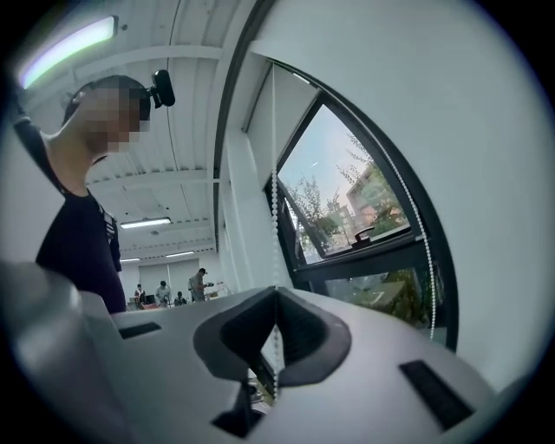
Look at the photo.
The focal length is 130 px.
Query: The surface at (340, 192) closer than the surface at (313, 185)? Write 1 for yes and 0 for no.
Result: 1
Query: Based on this photo, what's the distance between the surface at (282, 167) and the surface at (340, 192)? A rough figure will do.
Result: 20 inches
Query: At what distance from the camera does the surface at (186, 190) appear? A rough figure will do.
Result: 83 inches
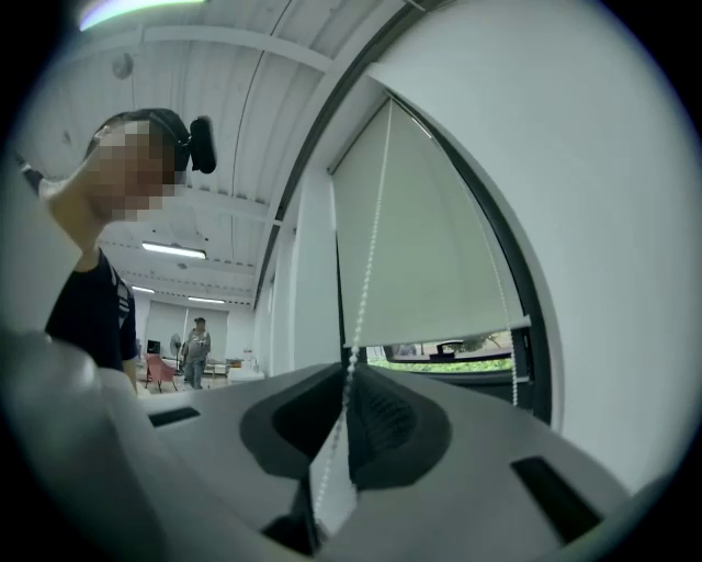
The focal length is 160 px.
Query: The surface at (335, 319) closer than the surface at (212, 277)? Write 1 for yes and 0 for no.
Result: 1
Query: Based on this photo, what's the distance between the surface at (258, 270) and the surface at (477, 249)? A rough figure will do.
Result: 134 inches
Query: At what distance from the camera does the surface at (331, 316) appear? A rough figure will do.
Result: 32 inches
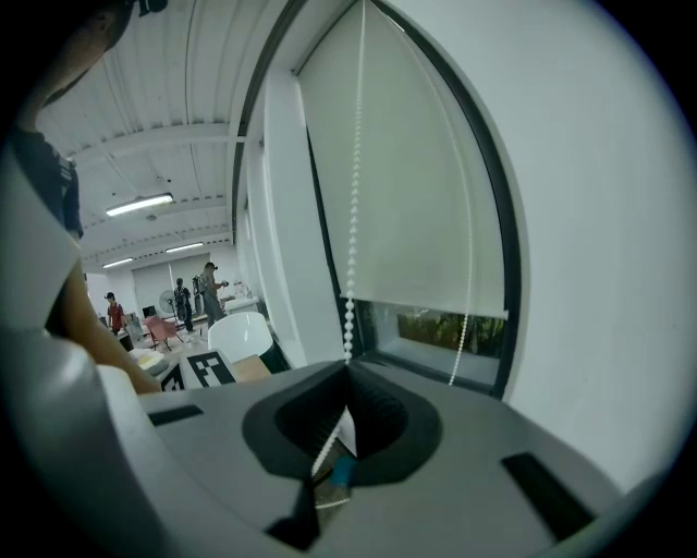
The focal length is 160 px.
Query: The surface at (288, 324) closer than the surface at (391, 322)? Write 1 for yes and 0 for no.
Result: 0
Query: Based on this photo, what's the distance between the surface at (269, 179) and the surface at (288, 324)? A rough figure will do.
Result: 51 inches
Query: At what distance from the camera does the surface at (296, 238) appear? A rough figure will do.
Result: 29 inches
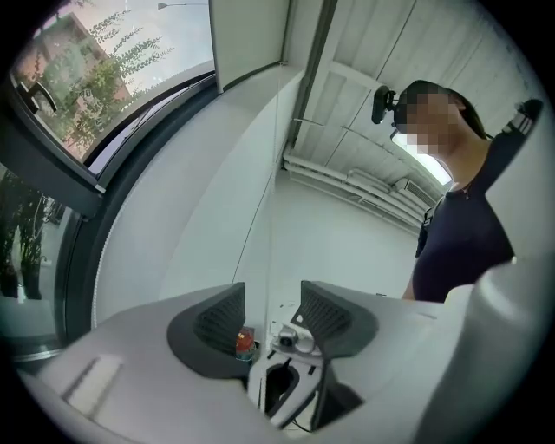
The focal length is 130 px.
Query: The surface at (310, 266) closer than the surface at (181, 223)? Write 1 for yes and 0 for no.
Result: 0
Query: Based on this photo, what's the distance between the surface at (163, 248) and the surface at (192, 285)? A rough figure will do.
Result: 7 inches
Query: At what distance from the camera does the surface at (166, 189) appear? A rough figure will do.
Result: 10 inches
